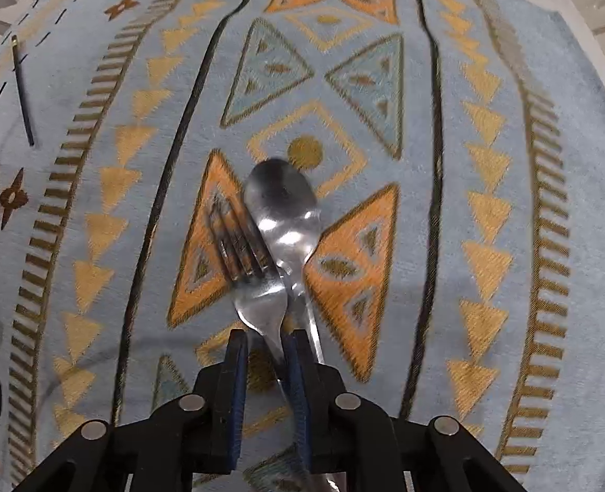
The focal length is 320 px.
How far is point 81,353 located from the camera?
0.408 ft

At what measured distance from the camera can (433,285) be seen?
0.421 ft

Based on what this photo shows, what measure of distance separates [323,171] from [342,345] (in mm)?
75

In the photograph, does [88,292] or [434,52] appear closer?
[88,292]

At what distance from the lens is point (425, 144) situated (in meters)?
0.142

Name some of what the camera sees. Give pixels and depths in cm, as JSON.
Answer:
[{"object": "patterned tablecloth", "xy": [493, 201], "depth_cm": 13.5}, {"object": "steel fork", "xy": [253, 275], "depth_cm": 13.0}, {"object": "spoon", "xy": [283, 197], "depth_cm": 13.5}]

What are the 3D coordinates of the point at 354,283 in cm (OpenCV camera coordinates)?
(2.1, 1.5, 13.0)

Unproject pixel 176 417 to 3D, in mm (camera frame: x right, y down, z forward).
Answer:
(-29, 42, 66)

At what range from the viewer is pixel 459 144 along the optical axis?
0.142 meters

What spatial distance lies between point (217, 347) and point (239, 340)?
0.024 meters

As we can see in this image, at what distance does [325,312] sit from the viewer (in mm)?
128

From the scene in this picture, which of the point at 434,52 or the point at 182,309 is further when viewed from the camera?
the point at 434,52

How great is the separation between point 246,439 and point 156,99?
0.586ft

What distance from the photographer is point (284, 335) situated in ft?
0.403

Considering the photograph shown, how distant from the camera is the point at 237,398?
0.080 m

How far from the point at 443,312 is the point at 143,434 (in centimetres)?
11.9

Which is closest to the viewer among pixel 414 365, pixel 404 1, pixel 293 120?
pixel 414 365

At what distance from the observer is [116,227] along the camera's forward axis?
0.453 ft
